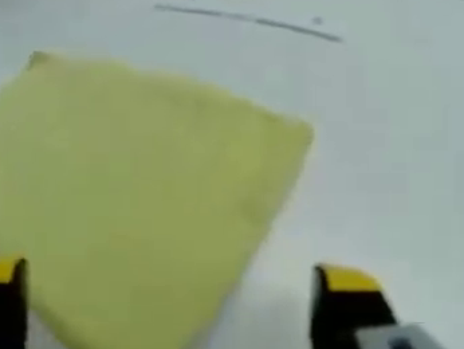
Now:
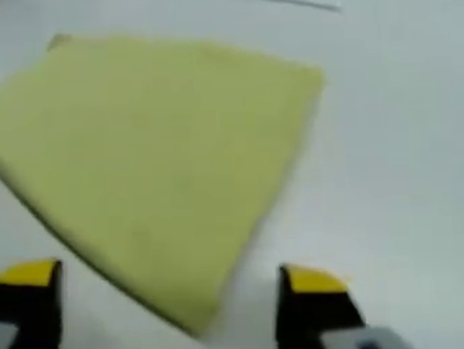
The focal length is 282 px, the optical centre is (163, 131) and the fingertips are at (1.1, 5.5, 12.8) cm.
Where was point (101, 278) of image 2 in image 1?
[61, 343]
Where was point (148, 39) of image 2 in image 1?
[127, 68]
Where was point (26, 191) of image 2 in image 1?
out of view
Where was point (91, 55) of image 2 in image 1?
[67, 83]
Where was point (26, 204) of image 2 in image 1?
out of view
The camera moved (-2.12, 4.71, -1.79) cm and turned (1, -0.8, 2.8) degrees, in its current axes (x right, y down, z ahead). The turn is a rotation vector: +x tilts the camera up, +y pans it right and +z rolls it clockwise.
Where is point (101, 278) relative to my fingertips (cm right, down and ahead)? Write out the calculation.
Same point in image 1: (61, 343)
Lens distortion: too large to triangulate
Depth ≈ 14.3 cm
Right of the camera ≈ -3.5 cm
Down from the camera ≈ 8.4 cm
From the fingertips = (right, down, depth) - fingertips = (-3.5, 8.4, 14.3) - (1.1, 5.5, 12.8) = (-4.6, 2.9, 1.5) cm
Is that point where the fingertips would close? no
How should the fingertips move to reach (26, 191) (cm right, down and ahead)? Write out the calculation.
Same point in image 1: out of view, so can't triangulate
Depth ≈ 20.5 cm
Right of the camera ≈ -11.1 cm
Down from the camera ≈ 4.8 cm
From the fingertips = (right, down, depth) - fingertips = (-11.1, 4.8, 20.5) - (1.1, 5.5, 12.8) = (-12.2, -0.7, 7.7) cm
Is that point where the fingertips would close? no
